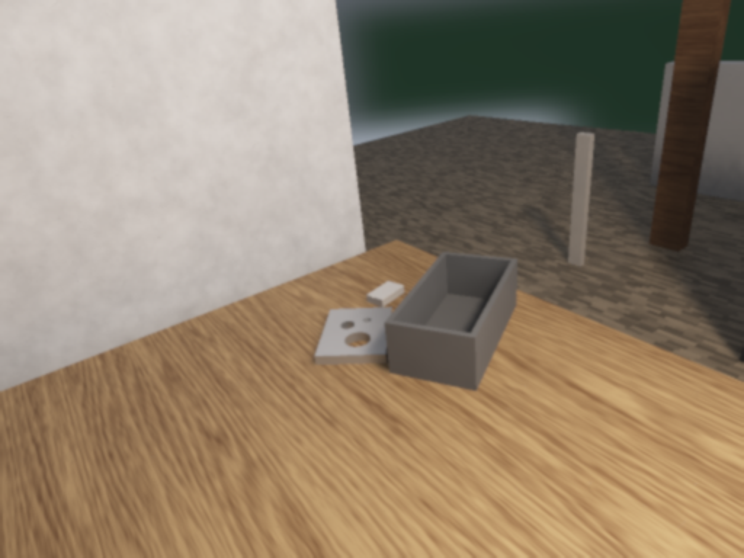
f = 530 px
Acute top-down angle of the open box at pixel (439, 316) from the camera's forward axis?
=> 29 deg
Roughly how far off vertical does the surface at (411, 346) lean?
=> 0 deg
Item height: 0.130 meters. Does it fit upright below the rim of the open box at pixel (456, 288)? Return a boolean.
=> false
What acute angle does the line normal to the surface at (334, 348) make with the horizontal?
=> 89 deg
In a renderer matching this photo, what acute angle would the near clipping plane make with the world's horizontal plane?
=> 64 deg
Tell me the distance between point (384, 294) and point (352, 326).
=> 0.095 meters
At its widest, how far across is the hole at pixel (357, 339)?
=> 0.039 meters
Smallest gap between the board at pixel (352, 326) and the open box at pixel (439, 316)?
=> 0.013 meters
